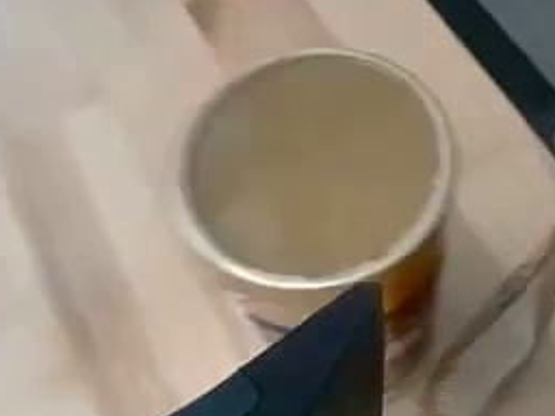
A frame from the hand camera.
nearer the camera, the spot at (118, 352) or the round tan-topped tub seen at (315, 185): The round tan-topped tub seen at (315, 185)
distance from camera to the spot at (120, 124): 295 mm
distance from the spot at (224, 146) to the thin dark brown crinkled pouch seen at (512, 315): 130 mm
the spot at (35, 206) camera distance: 283 mm
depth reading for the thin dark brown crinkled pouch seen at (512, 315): 230 mm
